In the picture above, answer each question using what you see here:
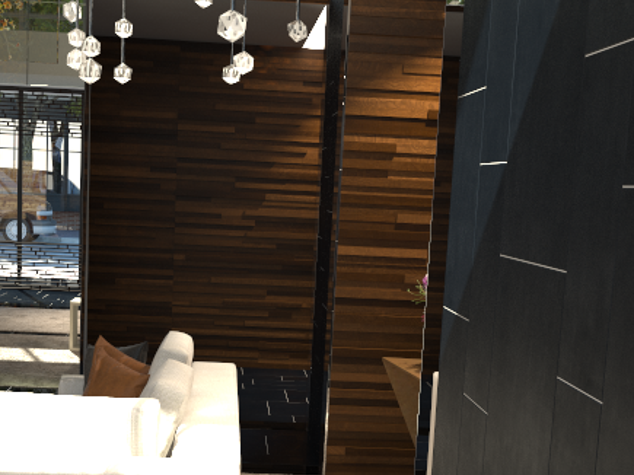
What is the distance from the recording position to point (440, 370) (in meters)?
3.43

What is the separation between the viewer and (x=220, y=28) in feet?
6.06

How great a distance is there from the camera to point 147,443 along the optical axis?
13.8ft

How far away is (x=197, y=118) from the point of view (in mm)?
11118

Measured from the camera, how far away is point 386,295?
22.8ft

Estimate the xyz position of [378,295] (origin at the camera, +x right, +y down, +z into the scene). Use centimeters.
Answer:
(34, 32, 695)

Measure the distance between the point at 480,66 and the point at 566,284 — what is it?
1.05 metres

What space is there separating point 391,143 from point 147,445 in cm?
312

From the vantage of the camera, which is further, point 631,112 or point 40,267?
point 40,267

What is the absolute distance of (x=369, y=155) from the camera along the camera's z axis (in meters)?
6.94

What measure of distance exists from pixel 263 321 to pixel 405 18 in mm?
4822

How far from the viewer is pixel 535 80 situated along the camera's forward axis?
258cm

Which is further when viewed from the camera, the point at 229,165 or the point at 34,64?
the point at 229,165

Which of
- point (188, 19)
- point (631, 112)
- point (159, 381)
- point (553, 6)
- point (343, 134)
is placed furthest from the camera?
point (188, 19)

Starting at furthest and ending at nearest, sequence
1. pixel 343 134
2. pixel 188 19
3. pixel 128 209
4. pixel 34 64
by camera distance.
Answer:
pixel 128 209 > pixel 188 19 > pixel 34 64 > pixel 343 134

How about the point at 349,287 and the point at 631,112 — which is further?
the point at 349,287

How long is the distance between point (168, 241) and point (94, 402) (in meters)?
6.99

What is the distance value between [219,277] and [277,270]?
0.52 metres

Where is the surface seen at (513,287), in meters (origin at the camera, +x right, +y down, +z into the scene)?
(0.41, 0.11, 2.64)

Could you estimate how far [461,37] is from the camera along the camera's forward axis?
11.3 feet

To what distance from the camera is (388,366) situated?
6669mm

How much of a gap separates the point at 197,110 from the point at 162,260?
1.33 m

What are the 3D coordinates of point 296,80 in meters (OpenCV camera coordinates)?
(-0.18, -1.33, 11.19)
